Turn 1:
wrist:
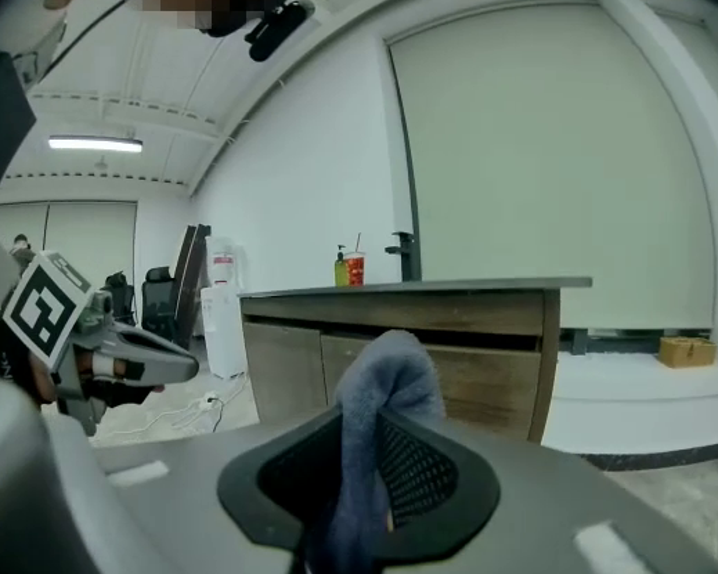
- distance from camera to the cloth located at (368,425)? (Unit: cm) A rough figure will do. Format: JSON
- {"result_cm": 9}
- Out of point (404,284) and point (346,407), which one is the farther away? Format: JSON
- {"result": "point (404,284)"}
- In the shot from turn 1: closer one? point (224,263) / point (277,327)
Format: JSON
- {"result": "point (277,327)"}
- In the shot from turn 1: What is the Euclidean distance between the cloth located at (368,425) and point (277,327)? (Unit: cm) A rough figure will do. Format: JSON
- {"result_cm": 48}
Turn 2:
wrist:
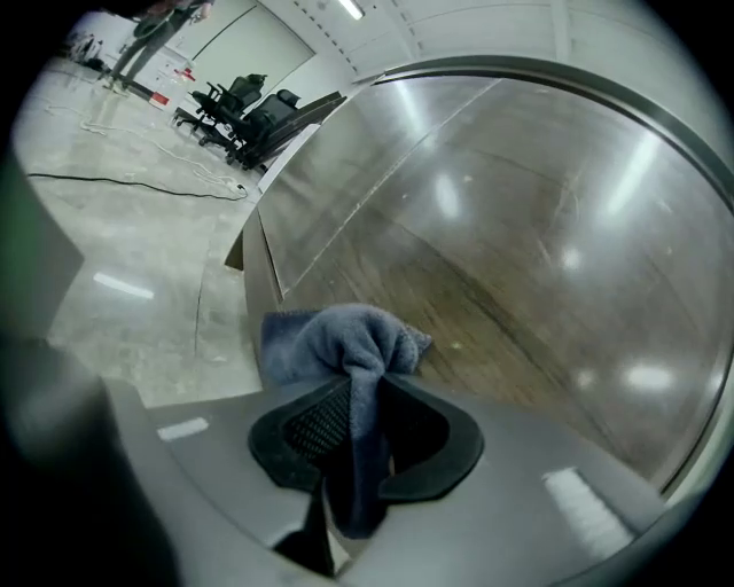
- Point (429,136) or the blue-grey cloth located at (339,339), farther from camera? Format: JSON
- {"result": "point (429,136)"}
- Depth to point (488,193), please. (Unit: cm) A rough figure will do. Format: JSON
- {"result_cm": 9}
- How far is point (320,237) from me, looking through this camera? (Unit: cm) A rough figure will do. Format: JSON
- {"result_cm": 18}
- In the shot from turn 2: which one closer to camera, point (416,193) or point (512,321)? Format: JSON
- {"result": "point (512,321)"}
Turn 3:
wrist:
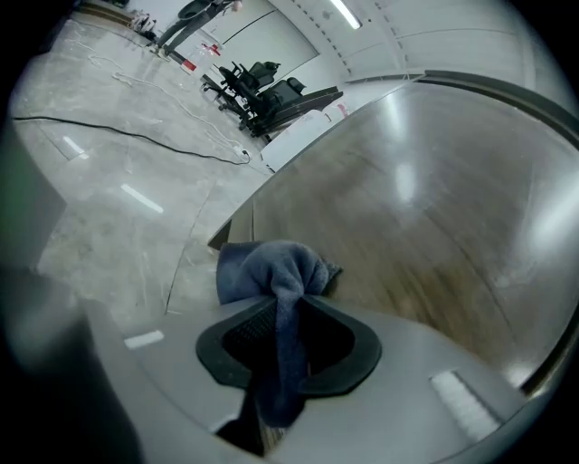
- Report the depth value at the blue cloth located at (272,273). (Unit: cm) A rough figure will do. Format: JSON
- {"result_cm": 10}
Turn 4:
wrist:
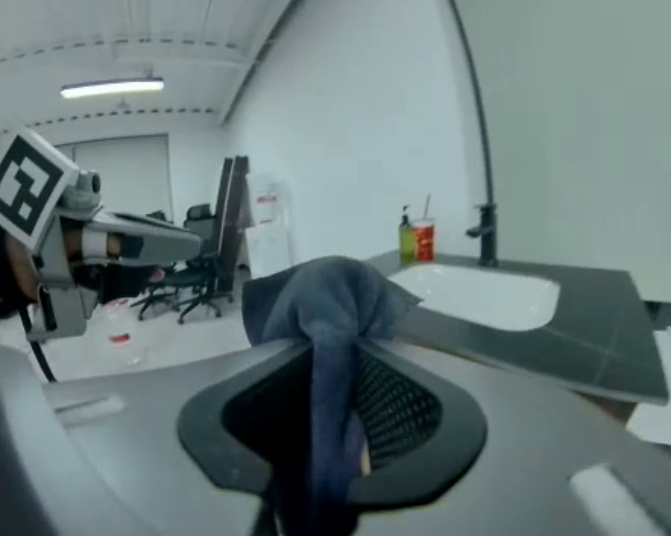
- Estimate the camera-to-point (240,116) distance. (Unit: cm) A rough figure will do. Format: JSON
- {"result_cm": 248}
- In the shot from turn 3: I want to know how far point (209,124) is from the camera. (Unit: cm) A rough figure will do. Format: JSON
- {"result_cm": 79}
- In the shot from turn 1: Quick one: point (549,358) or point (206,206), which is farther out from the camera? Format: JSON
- {"result": "point (206,206)"}
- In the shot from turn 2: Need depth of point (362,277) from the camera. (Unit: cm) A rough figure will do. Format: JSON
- {"result_cm": 13}
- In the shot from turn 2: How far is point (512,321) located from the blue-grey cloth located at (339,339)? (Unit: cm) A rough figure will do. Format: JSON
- {"result_cm": 10}
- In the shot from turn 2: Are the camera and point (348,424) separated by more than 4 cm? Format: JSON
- {"result": true}
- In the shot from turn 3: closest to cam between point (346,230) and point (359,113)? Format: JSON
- {"result": "point (346,230)"}
